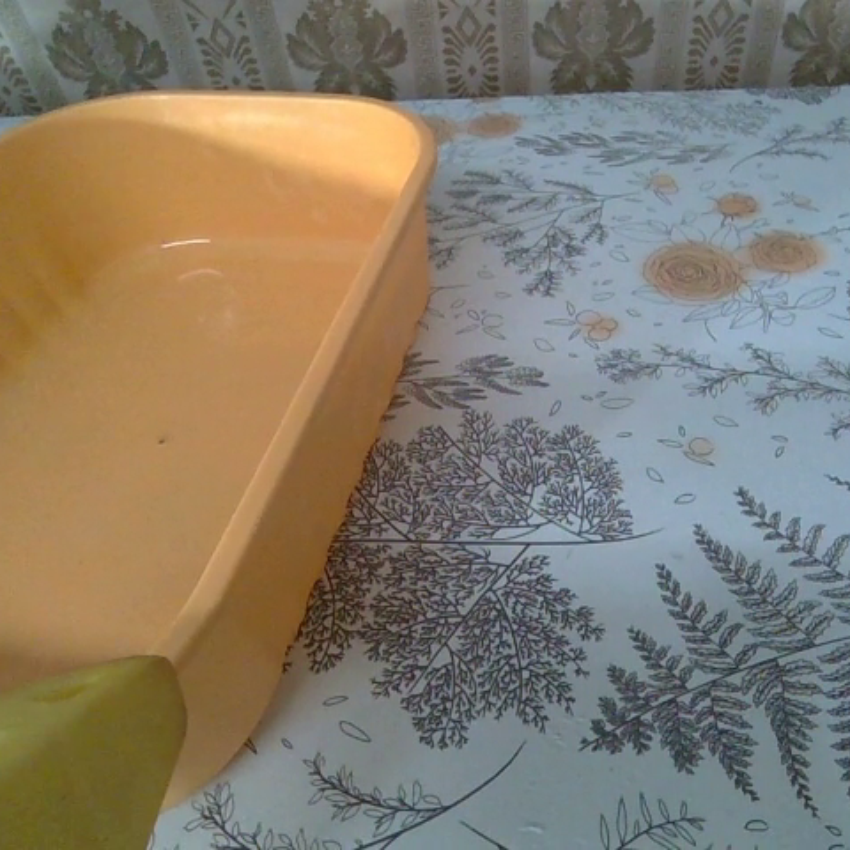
<question>Left of the end effector or right of it, where's the orange tray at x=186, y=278?</question>
<answer>left</answer>
<question>Give the along-axis distance from the fingertip plane to the orange tray.</question>
<answer>roughly 8.4 in</answer>
